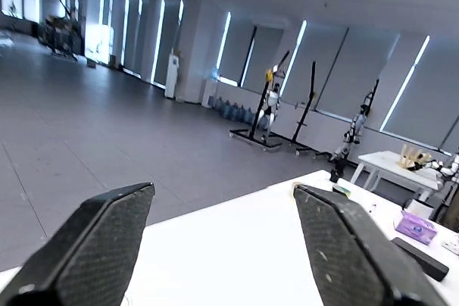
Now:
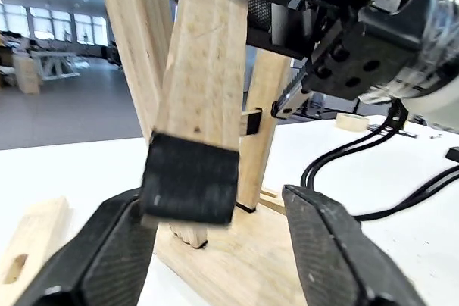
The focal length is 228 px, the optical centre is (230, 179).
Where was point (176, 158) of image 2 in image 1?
moved
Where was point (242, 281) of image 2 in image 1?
out of view
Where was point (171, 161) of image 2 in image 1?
moved
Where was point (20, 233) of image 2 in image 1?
out of view
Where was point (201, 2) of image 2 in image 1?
out of view
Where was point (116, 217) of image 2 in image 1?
on the gripper
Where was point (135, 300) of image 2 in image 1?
on the gripper
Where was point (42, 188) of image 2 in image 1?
out of view
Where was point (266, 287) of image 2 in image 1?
out of view
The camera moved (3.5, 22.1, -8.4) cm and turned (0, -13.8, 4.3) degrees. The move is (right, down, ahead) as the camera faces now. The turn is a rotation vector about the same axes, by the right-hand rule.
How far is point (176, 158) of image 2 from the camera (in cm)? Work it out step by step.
In image 1: it moved, so can't triangulate
Estimated depth ≈ 7.3 cm
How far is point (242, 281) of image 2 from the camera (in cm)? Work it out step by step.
In image 1: out of view, so can't triangulate
Estimated depth ≈ 20.0 cm
